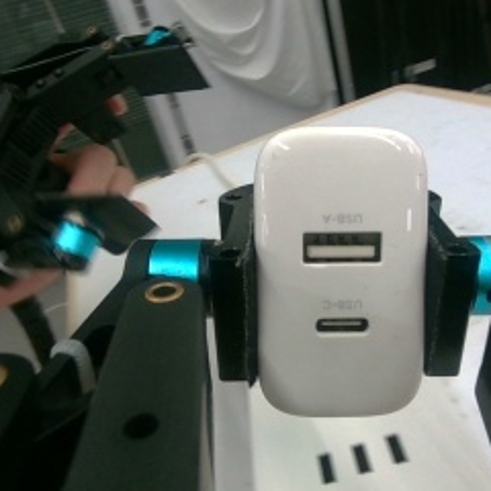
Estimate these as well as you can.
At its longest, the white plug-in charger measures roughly 5.8 cm.
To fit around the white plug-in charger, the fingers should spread 3.3 cm.
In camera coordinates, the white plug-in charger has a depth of 8.7 cm.
